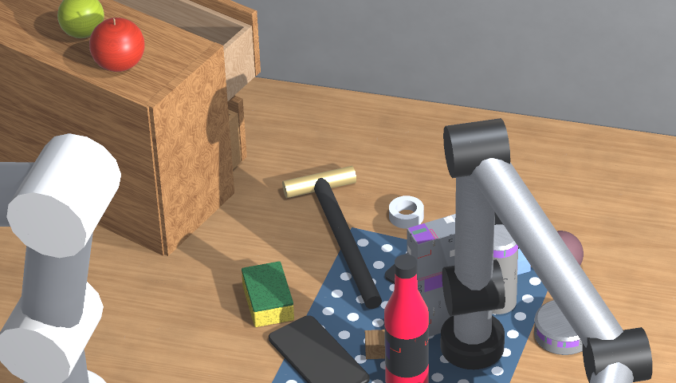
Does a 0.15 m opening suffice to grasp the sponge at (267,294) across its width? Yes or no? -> yes
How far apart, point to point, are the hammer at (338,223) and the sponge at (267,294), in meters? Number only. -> 0.19
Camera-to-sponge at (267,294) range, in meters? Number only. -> 3.34
